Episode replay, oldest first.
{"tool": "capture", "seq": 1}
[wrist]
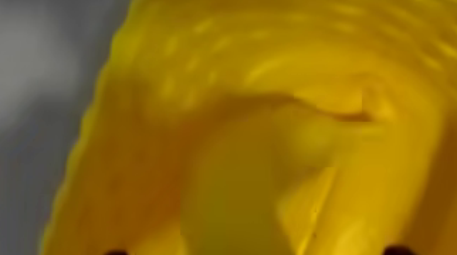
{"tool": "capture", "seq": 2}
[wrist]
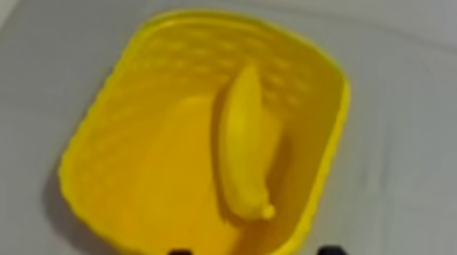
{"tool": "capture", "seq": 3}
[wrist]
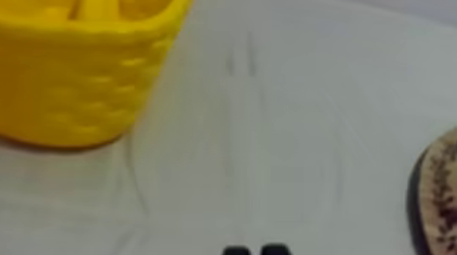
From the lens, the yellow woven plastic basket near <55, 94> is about 35.2 centimeters away.
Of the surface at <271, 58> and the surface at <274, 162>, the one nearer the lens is the surface at <274, 162>.
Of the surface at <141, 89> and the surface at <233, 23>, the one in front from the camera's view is the surface at <141, 89>.
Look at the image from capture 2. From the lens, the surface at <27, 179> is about 52.8 centimeters away.
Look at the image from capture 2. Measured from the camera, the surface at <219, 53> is 52.8 centimeters away.
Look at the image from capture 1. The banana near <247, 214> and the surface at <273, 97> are 6.0 centimeters apart.
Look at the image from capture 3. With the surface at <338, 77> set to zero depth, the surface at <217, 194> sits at -15.6 centimeters.
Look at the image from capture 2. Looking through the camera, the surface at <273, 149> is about 54.3 centimeters away.
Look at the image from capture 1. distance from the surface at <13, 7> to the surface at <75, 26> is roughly 4.7 centimeters
